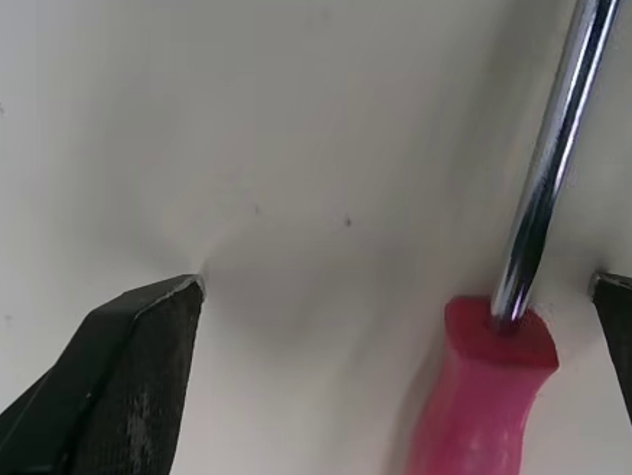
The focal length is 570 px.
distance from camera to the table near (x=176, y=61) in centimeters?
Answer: 9.1
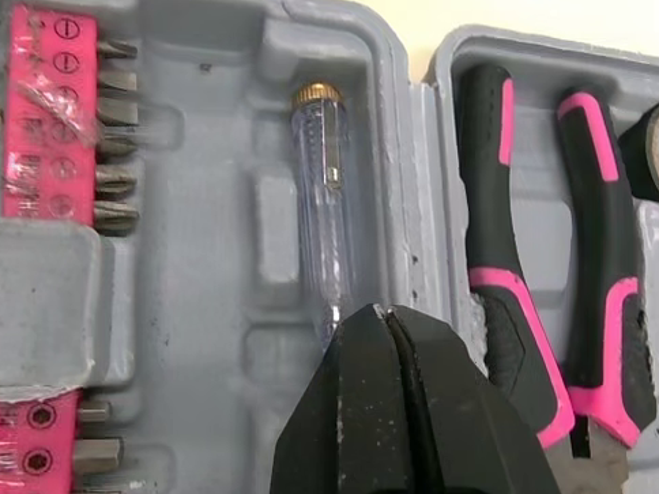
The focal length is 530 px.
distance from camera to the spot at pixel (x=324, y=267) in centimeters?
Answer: 12.0
